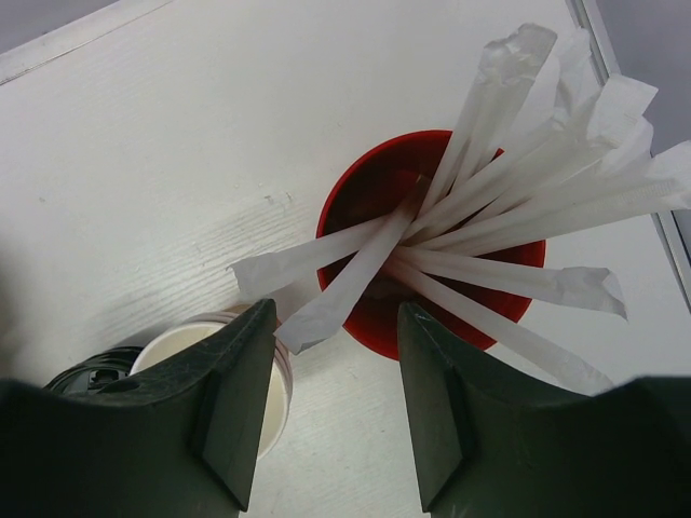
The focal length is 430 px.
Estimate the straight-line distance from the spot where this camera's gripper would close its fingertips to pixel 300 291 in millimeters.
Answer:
196

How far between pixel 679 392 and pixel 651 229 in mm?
385

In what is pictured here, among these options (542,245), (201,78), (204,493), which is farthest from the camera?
(201,78)

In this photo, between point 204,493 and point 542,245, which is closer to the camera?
point 204,493

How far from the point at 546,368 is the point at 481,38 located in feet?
0.89

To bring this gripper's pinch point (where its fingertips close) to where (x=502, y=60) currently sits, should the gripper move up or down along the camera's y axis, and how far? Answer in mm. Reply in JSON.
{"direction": "up", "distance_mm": 84}

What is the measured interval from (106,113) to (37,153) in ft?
0.21

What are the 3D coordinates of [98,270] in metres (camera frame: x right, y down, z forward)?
(-0.197, 0.010, 0.340)

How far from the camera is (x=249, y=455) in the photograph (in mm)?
108

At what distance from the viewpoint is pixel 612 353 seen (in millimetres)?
352

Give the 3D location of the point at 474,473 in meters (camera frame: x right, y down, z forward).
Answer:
(0.020, 0.034, 0.066)

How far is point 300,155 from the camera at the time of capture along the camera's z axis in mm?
335

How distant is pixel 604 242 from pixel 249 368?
338 mm

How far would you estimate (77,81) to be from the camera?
32.8 centimetres

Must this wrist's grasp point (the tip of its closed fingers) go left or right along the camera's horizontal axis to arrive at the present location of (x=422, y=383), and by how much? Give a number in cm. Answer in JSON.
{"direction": "right", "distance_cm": 2.2}

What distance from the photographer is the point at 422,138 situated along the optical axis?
0.630ft

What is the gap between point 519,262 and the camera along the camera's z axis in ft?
0.66

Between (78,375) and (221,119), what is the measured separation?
0.688 feet

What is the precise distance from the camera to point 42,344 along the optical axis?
34.5 centimetres

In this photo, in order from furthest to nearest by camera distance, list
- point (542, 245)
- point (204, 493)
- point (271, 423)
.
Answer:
point (271, 423), point (542, 245), point (204, 493)

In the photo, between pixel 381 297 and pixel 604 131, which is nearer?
pixel 604 131

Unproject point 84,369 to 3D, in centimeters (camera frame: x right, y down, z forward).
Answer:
(-17.1, 7.4, 27.9)

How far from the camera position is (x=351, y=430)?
355 millimetres

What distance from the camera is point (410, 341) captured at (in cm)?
12.0

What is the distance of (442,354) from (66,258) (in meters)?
0.35

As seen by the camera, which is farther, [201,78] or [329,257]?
[201,78]

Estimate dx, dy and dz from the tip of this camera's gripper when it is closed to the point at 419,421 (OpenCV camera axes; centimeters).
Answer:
(2.2, 2.3, -4.2)
